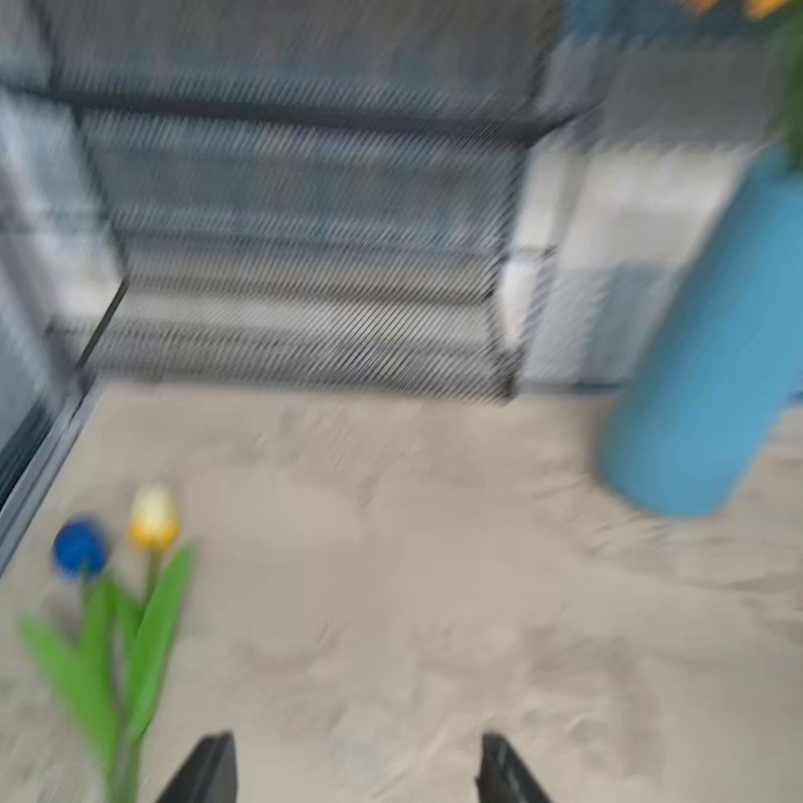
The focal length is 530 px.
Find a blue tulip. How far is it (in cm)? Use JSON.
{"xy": [80, 550], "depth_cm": 35.7}
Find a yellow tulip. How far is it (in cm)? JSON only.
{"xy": [152, 514], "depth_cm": 37.8}
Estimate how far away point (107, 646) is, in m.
0.331
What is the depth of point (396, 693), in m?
0.318
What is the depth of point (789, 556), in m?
0.380
